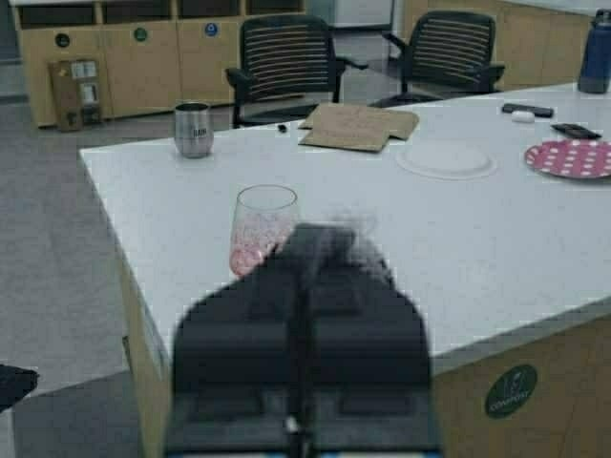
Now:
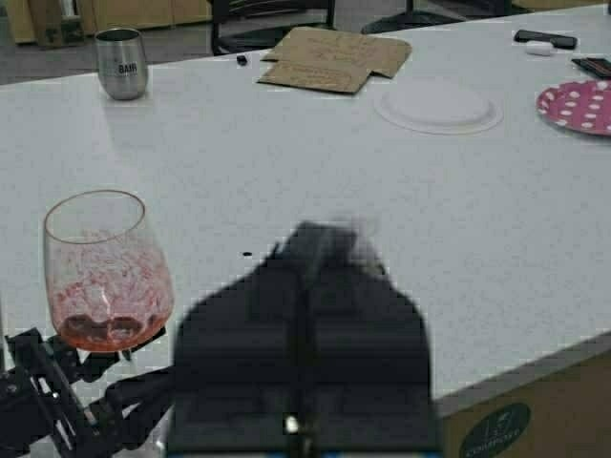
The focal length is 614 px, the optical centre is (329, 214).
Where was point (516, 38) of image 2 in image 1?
[503, 110]
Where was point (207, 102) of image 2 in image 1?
[261, 159]
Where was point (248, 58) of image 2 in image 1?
[288, 127]
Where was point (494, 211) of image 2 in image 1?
[498, 230]
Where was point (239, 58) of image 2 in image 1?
[280, 127]
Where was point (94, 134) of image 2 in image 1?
[177, 182]
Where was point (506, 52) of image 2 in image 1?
[496, 121]
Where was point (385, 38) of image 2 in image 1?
[396, 110]
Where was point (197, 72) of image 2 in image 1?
[247, 138]
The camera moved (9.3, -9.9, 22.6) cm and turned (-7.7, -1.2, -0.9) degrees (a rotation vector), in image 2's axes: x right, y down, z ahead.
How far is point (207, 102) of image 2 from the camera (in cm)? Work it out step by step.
Same point in image 1: (261, 159)
Lens distortion: small
With the camera's turn undone = (261, 159) rotated by (7.7, 1.2, 0.9) degrees = (274, 74)
Shift in x = 274 − 207 = 67 px
Pixels from centre = 274 − 329 = -55 px
Depth = (focal length × move right − pixels from centre × move ahead) / shift = (614 × 9.3 − (-55) × 22.6) / 67 = (5710.2 − (-1243)) / 67 = 6953.2 / 67 = 103.8 cm
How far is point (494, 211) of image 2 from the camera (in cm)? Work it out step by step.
Same point in image 1: (498, 230)
Lens distortion: small
With the camera's turn undone = (498, 230) rotated by (7.7, 1.2, 0.9) degrees = (513, 150)
Shift in y = 150 − 211 = -61 px
Pixels from centre = 150 − 214 = -64 px
Depth = (focal length × move down − pixels from centre × move ahead) / shift = (614 × (-9.9) − (-64) × 22.6) / (-61) = (-6078.6 − (-1446.4)) / (-61) = -4632.2 / (-61) = 75.9 cm
